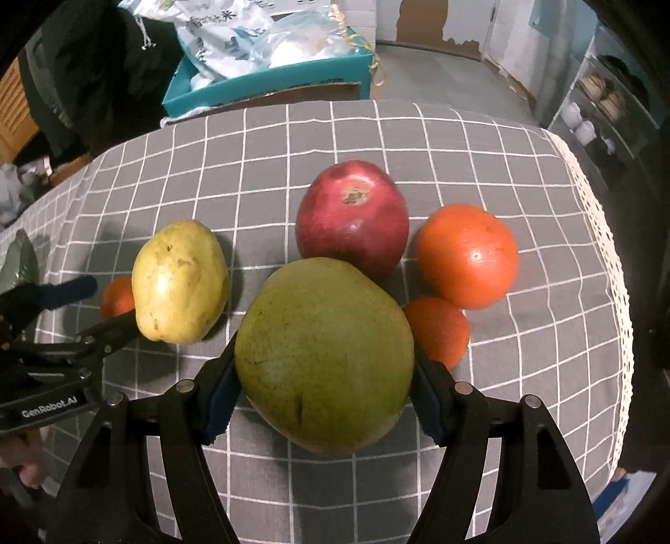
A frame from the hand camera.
> Looking at this photo, would you say pixel (x=286, y=123) is nearer to the camera than pixel (x=486, y=91)? (Y/N)
Y
> Is pixel (x=409, y=165) nearer to the camera than pixel (x=369, y=296), or the other way round?
pixel (x=369, y=296)
> Has pixel (x=236, y=297) got more than 30cm of space between it and the camera? (Y/N)
N
> Tell me how far into the scene pixel (x=295, y=206) sits, measured from the camera. I need it in cm. No need to be exact. Just the number.
19
> Depth reading at pixel (x=137, y=118) (cm)? No need to be exact. Just the number.
48
> How distant is pixel (x=286, y=123) from pixel (x=369, y=296) (cm)? No need to be exact. Just the number.
19
